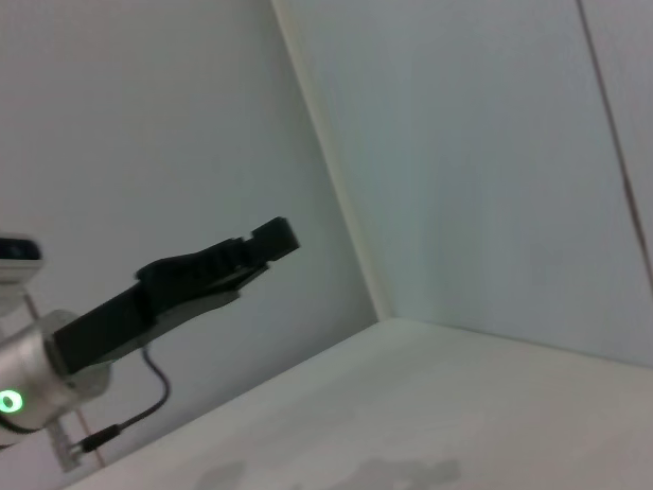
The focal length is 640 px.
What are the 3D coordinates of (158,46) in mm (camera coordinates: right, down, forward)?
(-178, -211, 690)

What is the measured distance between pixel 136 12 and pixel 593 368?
0.560m

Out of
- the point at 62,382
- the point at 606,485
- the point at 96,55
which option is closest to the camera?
the point at 62,382

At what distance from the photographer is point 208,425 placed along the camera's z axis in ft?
2.286

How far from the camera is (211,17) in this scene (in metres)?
0.714

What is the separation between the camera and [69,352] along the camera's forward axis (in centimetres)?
30.3

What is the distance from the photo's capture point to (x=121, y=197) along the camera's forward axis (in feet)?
2.241

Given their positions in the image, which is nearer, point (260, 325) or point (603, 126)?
point (603, 126)

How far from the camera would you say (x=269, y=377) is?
0.777 m

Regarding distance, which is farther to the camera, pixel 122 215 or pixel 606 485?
pixel 122 215

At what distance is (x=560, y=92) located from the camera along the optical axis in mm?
467

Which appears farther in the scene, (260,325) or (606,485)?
(260,325)

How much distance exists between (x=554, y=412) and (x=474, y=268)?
0.184 m

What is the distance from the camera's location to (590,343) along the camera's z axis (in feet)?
1.789

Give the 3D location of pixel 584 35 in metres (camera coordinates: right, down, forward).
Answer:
(0.172, -0.140, 0.432)

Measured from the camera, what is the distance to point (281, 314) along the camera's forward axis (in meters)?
0.778

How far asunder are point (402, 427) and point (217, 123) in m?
0.392

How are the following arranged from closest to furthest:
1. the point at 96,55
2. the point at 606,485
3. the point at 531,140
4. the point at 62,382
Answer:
1. the point at 62,382
2. the point at 606,485
3. the point at 531,140
4. the point at 96,55

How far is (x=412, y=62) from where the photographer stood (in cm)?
58.4

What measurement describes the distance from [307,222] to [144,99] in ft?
0.767

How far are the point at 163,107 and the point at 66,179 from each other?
4.99 inches

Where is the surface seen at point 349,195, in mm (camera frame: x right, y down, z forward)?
(28, -60, 778)

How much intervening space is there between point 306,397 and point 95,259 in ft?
0.863
